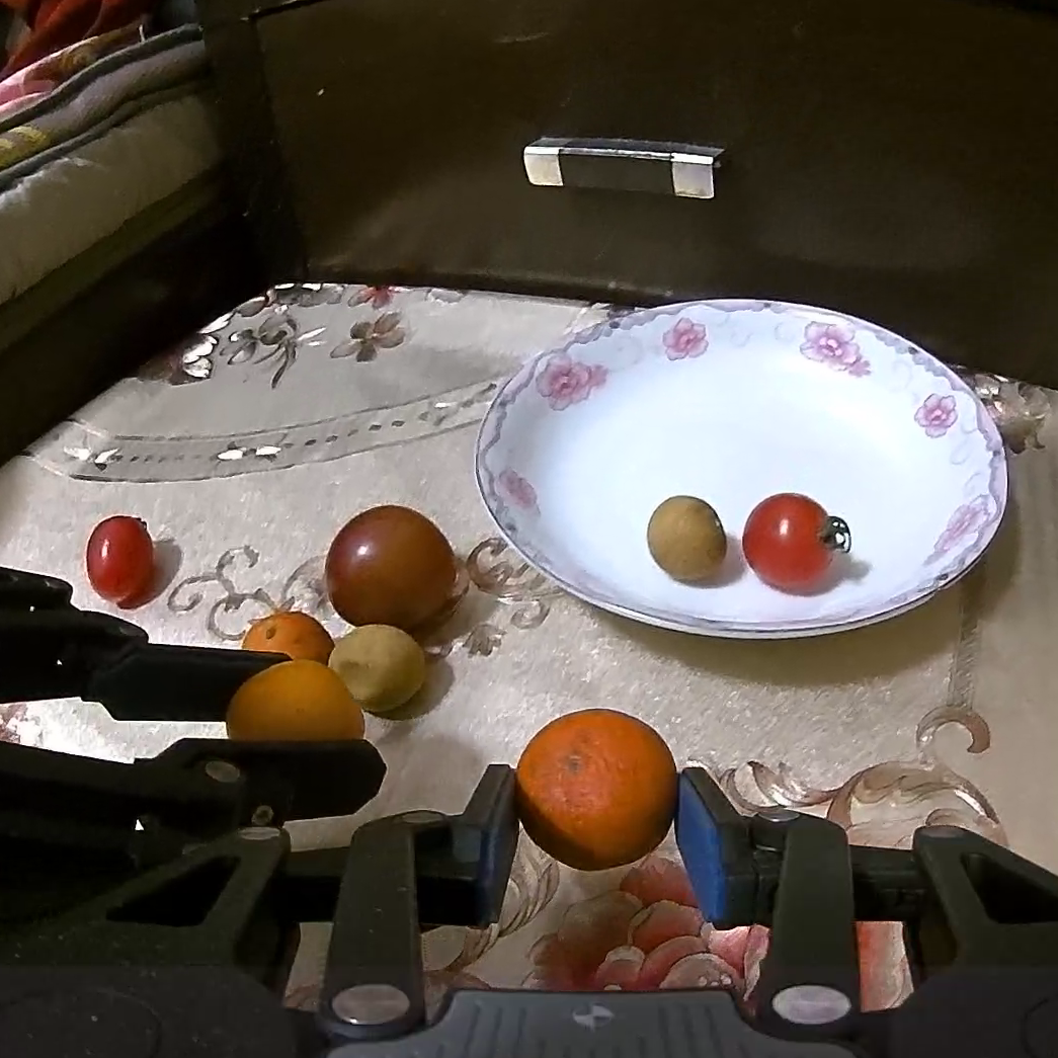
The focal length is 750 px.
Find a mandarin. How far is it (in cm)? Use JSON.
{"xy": [596, 786], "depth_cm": 13.2}
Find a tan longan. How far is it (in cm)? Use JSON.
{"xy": [685, 538], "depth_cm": 22.4}
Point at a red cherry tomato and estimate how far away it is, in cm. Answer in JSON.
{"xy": [121, 560], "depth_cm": 25.0}
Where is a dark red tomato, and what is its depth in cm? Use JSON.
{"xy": [392, 565], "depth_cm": 21.9}
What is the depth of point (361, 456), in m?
0.31
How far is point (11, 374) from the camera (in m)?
0.31
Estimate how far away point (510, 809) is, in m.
0.12
